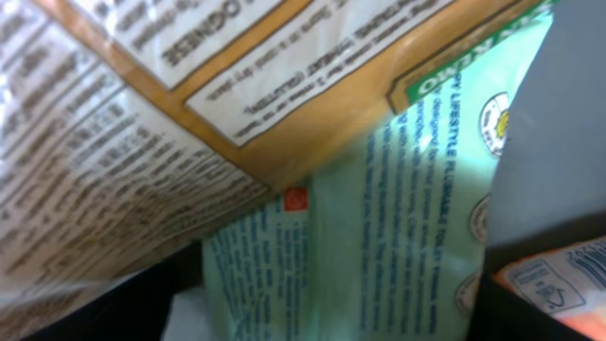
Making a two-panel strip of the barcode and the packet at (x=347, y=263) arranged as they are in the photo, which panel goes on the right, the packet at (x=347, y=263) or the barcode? The barcode.
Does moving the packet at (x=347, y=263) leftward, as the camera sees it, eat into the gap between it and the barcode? No.
